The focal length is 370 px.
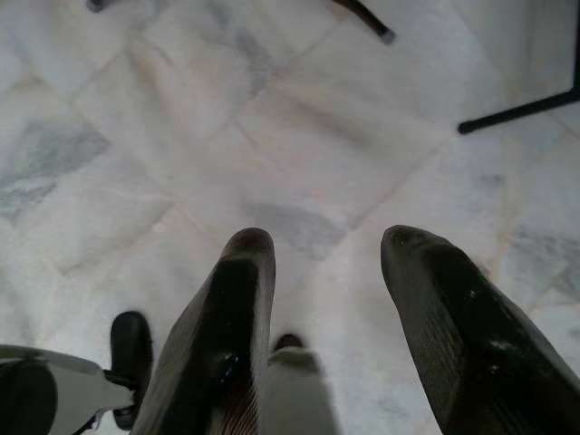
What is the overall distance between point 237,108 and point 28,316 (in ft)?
1.797

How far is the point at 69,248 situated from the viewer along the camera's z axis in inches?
27.02

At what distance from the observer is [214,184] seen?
0.700m

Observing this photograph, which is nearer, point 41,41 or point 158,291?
point 158,291

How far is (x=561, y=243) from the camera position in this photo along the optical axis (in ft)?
2.261

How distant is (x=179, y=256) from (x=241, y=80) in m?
0.370

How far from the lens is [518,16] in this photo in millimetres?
860

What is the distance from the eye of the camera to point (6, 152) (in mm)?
720

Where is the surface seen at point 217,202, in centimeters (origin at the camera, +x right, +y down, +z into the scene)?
(-13.7, -2.3, 69.4)

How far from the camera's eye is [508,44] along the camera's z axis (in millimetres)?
841

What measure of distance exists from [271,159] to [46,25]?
0.589m

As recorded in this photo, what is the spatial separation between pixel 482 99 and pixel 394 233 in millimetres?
818

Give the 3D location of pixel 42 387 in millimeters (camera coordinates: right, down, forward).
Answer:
(-234, 162, 346)

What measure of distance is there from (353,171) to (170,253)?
14.82 inches

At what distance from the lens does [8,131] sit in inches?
28.65

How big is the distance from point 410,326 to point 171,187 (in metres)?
0.673

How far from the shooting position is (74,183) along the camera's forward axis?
70.6cm

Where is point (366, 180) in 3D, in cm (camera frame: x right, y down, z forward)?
(14.5, -6.5, 70.1)

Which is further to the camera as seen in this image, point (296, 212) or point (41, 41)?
point (41, 41)

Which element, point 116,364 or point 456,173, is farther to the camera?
point 456,173

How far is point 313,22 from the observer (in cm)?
76.7
